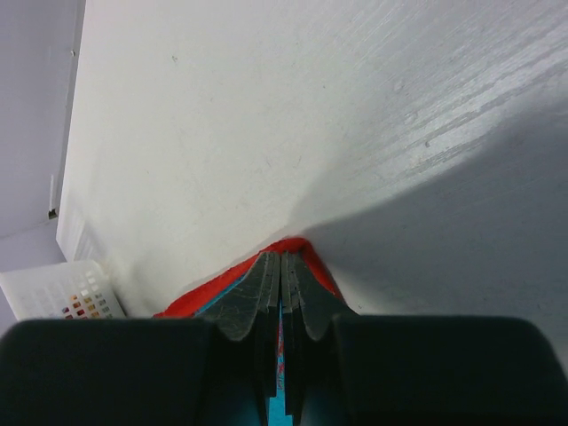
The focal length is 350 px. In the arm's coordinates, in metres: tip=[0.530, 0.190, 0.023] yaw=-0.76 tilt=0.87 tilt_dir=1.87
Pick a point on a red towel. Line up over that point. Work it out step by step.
Red towel: at (298, 246)
Spot straight below the gripper: (296, 243)
Gap right in the picture ≈ 0.002 m
Gap up in the picture ≈ 0.001 m
Picture right, in the arm's axes = (cos(yaw), sin(yaw)) = (cos(-0.76), sin(-0.76)) = (0.725, -0.689)
Picture up, in the arm's axes = (-sin(yaw), cos(yaw)) = (0.689, 0.725)
Move = gap right × picture right + gap up × picture up = 0.002 × (0.725, -0.689) + 0.001 × (0.689, 0.725) = (0.002, -0.001) m
Target = tip + move = (0.530, 0.190) + (0.002, -0.001) = (0.532, 0.189) m
Distance to move = √(0.002² + (-0.001)²) = 0.002 m
Lined up to begin with (within 0.02 m)? 0.002 < 0.02, so yes
